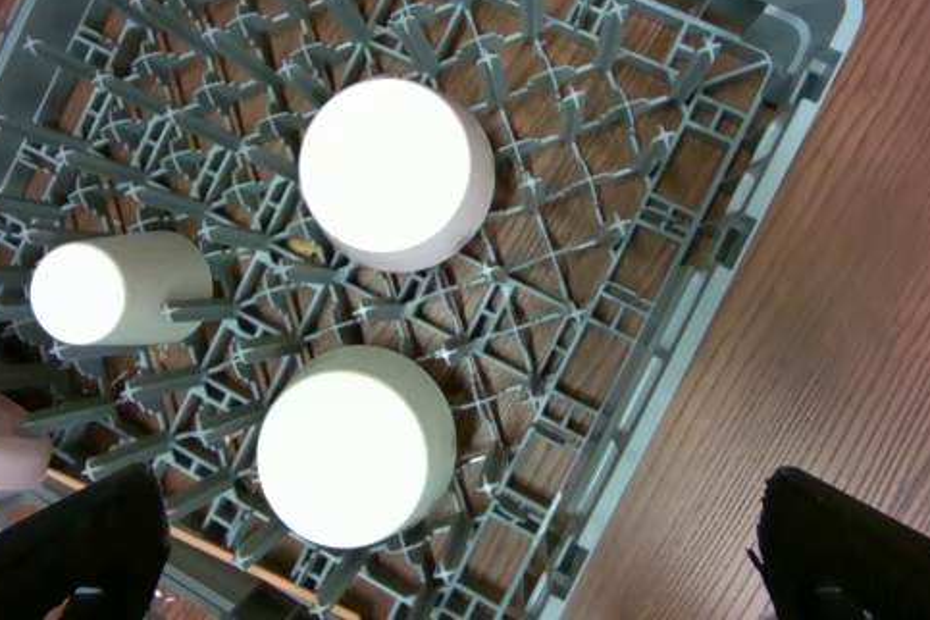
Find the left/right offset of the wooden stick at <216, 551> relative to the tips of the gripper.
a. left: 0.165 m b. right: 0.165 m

a.

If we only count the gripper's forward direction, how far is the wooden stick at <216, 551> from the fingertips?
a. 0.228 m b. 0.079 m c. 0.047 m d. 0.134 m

a.

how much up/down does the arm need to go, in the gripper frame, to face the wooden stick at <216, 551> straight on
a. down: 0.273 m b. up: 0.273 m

a.

